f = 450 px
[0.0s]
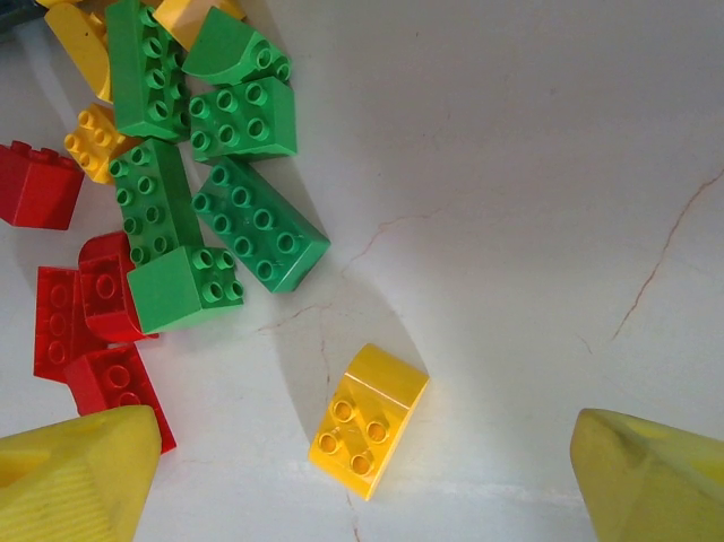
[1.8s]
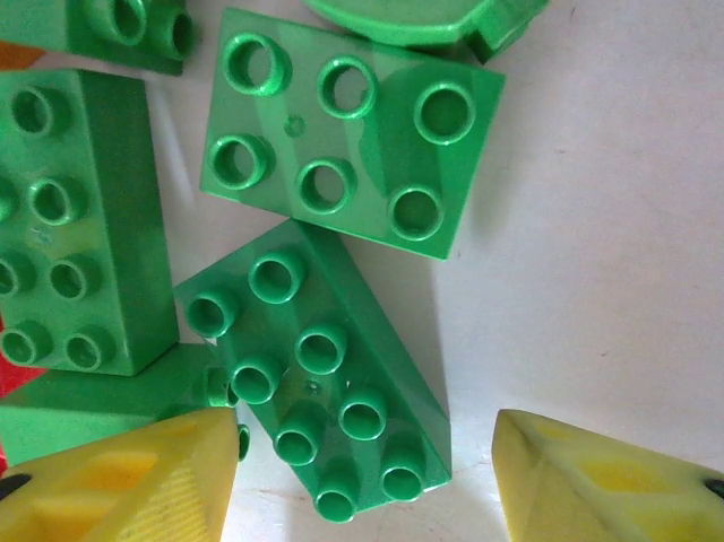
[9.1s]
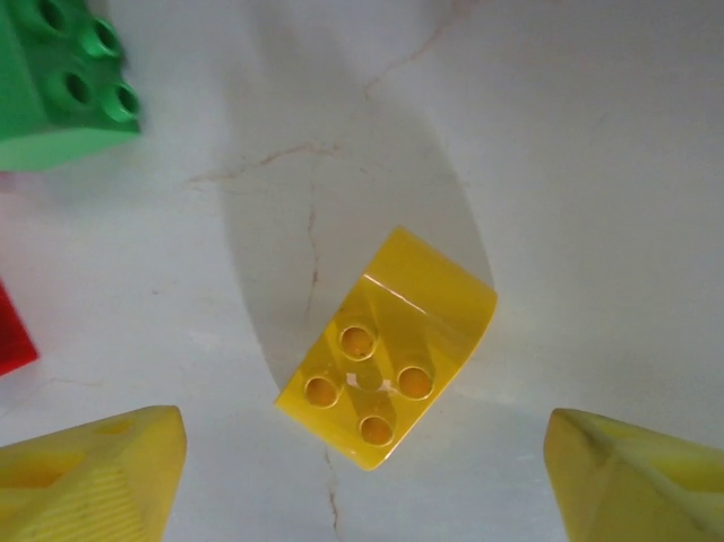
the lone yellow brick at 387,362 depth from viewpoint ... 10.4cm
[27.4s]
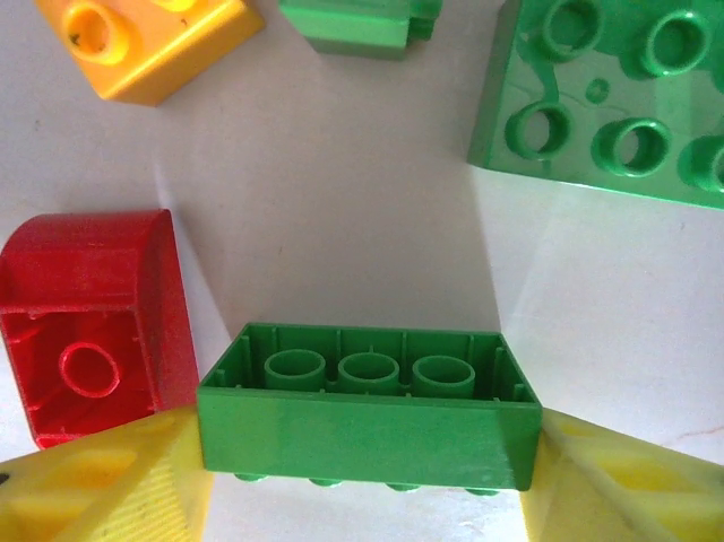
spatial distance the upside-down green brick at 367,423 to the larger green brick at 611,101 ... 6.9cm
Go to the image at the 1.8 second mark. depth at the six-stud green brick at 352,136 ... 7.2cm
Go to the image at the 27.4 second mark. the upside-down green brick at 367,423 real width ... 3.3cm
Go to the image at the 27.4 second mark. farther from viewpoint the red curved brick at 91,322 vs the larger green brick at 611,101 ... the red curved brick
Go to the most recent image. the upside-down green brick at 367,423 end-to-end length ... 6.3cm
